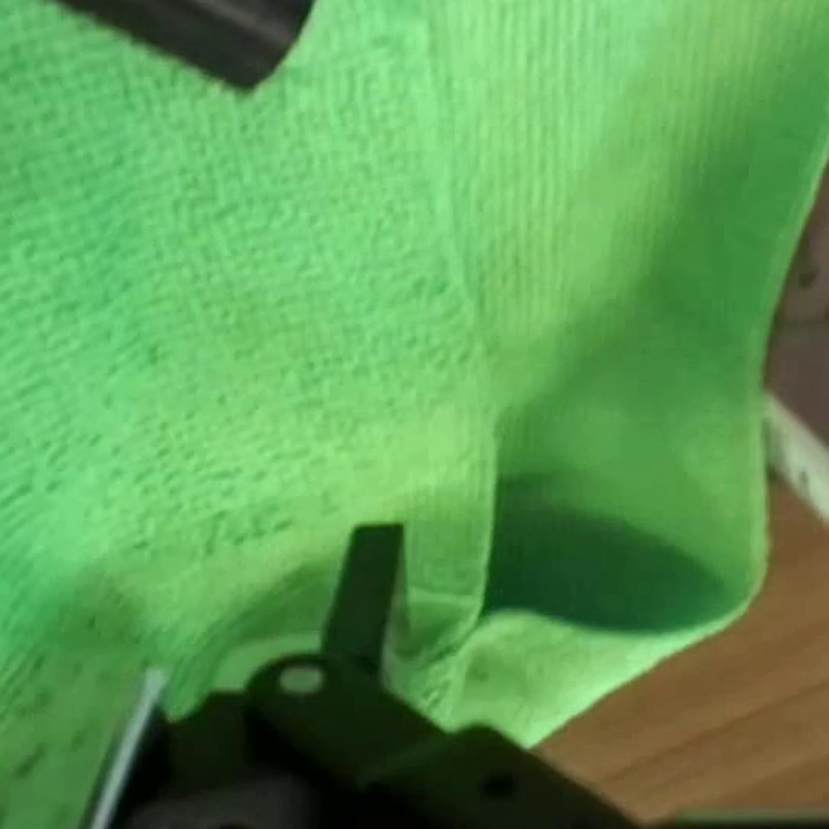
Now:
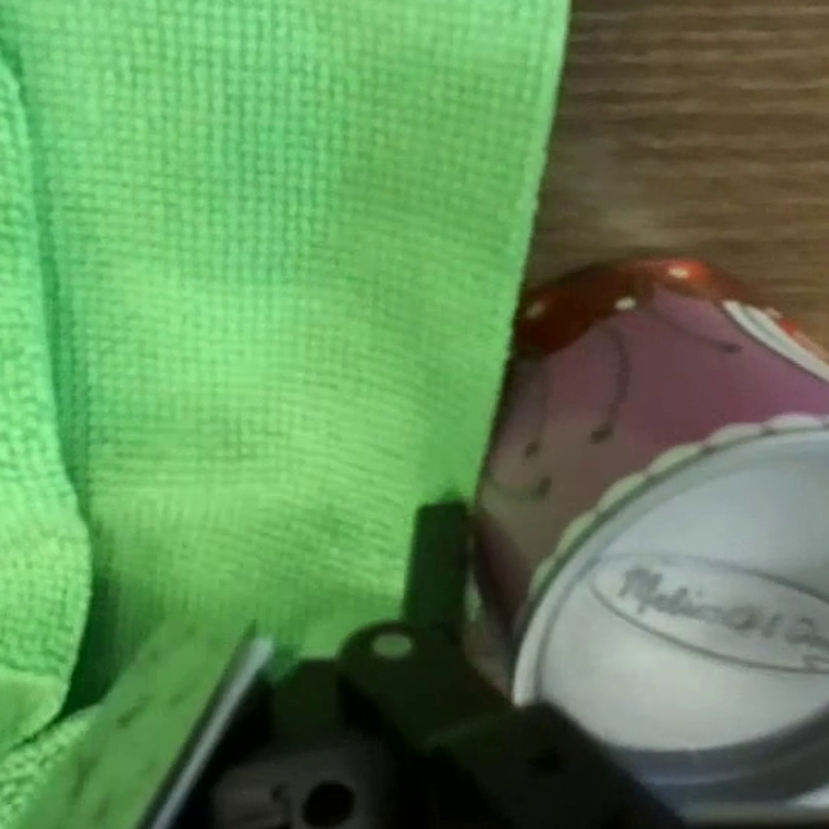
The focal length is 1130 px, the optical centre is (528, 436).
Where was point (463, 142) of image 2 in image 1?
[796, 7]
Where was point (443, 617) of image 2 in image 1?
on the gripper
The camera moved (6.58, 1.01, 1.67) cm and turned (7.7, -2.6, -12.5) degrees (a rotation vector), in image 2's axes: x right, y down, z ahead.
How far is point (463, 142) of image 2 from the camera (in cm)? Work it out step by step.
Match in image 1: (796, 7)
Lens distortion: small
Without the rotation = (796, 7) rotated by (-7.7, 2.6, 12.5) degrees = (908, 239)
Shift in x = 908 - 463 = 445 px
Pixels from centre = 908 - 528 = 380 px
Depth = (focal length * move right - pixels from centre * move ahead) / shift = (1130 * 6.58 - 380 * 1.67) / 445 = (7435.4 - 634.6) / 445 = 6800.8 / 445 = 15.3 cm
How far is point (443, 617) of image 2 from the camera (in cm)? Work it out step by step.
Match in image 1: it moves with the camera, so can't triangulate
Depth by eye ≈ 12.7 cm
